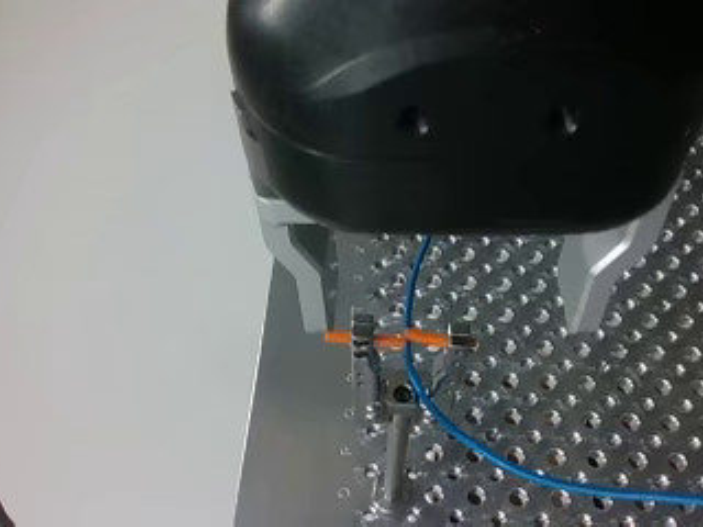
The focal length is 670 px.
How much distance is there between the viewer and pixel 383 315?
0.366m

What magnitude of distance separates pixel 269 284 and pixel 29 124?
0.205 m

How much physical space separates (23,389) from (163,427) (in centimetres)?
7.6

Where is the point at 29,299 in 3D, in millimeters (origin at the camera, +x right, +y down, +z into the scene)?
(-175, 20, 380)

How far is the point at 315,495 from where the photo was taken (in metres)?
0.314

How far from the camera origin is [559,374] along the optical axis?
343 mm

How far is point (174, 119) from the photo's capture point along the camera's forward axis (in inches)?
17.99

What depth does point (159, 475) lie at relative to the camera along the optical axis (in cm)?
32.2

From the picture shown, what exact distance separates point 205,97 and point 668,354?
0.338 meters

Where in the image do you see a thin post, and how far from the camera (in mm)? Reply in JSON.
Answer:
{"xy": [396, 438], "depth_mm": 235}

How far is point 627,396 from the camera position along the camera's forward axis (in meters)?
0.335

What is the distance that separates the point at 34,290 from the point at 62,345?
0.041m

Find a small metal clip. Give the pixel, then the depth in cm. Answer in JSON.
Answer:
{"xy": [363, 341], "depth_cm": 17.7}

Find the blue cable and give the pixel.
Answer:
(543, 484)

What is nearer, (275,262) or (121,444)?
(121,444)

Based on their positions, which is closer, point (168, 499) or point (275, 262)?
point (168, 499)

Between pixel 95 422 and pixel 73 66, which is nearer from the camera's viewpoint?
pixel 95 422

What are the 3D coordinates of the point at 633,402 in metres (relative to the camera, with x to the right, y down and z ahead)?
(0.145, 0.072, 0.333)

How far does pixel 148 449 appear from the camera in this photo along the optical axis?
0.330 meters

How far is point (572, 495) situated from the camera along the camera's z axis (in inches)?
12.13
